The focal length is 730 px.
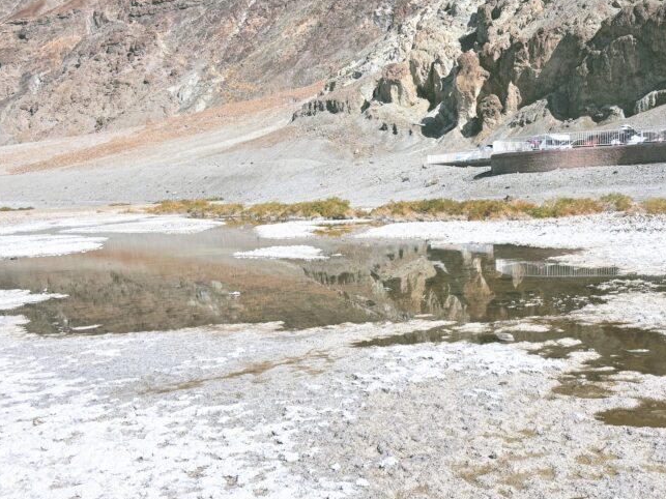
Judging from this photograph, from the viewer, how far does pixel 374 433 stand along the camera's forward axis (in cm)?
559

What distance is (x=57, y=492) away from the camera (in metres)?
4.91

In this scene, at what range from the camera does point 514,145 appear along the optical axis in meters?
42.3

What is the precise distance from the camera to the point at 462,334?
8.93 m

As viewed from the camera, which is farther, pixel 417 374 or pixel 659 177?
pixel 659 177

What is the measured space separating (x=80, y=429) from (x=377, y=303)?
617 cm

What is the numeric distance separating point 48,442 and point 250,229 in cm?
2447

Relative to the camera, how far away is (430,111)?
65295mm

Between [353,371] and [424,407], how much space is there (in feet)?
4.61

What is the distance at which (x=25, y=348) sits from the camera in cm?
943

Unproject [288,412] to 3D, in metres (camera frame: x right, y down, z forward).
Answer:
(-0.38, 1.39, 6.22)

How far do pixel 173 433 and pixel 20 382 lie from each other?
2640mm

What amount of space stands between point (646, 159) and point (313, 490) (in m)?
29.6

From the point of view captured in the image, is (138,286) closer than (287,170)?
Yes

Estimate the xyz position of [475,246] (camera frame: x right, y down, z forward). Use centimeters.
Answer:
(372, -7, 1891)

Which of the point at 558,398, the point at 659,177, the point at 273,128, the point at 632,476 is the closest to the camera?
the point at 632,476

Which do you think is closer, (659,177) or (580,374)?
(580,374)

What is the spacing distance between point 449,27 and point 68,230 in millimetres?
47936

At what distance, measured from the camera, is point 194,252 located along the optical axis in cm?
2222

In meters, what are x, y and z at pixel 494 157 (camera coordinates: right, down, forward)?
(8.41, -4.74, 38.02)

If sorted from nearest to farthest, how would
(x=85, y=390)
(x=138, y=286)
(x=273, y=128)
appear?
1. (x=85, y=390)
2. (x=138, y=286)
3. (x=273, y=128)

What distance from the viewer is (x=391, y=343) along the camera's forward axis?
8.68 metres

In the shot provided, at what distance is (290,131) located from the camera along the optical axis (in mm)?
70861
